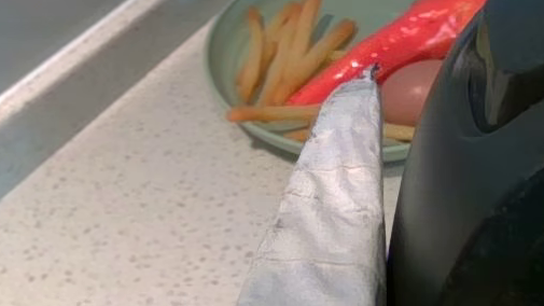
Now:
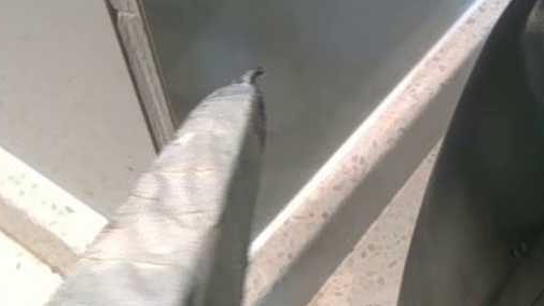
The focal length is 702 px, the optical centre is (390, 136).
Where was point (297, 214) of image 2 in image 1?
out of view
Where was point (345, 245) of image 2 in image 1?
out of view
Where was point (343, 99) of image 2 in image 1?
out of view
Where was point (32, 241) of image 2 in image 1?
out of view
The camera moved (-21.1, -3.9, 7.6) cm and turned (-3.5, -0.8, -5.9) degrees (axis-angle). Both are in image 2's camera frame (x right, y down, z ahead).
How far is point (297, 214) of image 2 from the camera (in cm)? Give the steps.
Same point in image 1: out of view, so can't triangulate
Depth: about 25.3 cm
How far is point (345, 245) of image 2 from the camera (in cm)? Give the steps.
Same point in image 1: out of view, so can't triangulate
Depth: about 28.3 cm
